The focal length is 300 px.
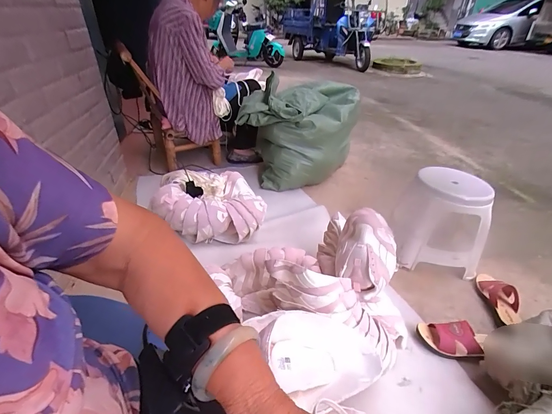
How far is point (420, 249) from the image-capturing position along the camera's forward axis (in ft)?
3.458

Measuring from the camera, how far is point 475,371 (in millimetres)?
791

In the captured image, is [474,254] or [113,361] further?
[474,254]

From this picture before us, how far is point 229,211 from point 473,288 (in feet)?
2.882

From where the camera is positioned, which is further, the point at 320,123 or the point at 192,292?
the point at 320,123

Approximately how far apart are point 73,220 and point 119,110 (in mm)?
1476

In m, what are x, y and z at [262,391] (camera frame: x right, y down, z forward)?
(-0.010, 0.135, 0.221)

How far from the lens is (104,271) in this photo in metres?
0.277

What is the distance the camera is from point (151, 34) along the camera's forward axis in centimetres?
129.9

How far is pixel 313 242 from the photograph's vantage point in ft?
3.748

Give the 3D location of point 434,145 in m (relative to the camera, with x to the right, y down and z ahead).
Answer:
(1.139, -0.445, 2.180)

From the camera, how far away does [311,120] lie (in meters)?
1.400

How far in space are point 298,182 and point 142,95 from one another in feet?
3.013

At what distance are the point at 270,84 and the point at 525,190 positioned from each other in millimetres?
1471

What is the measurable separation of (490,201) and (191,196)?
3.337 feet

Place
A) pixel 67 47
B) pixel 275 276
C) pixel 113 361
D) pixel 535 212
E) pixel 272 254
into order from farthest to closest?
pixel 535 212, pixel 67 47, pixel 272 254, pixel 275 276, pixel 113 361

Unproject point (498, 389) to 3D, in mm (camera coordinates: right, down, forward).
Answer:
(539, 441, 735)

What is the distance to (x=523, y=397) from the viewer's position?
646 mm

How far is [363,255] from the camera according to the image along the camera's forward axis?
0.758m

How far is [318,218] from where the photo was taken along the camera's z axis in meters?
1.241

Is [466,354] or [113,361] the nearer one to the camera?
[113,361]

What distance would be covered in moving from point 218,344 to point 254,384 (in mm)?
39

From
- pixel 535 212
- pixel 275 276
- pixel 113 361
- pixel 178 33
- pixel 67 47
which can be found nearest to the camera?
pixel 113 361
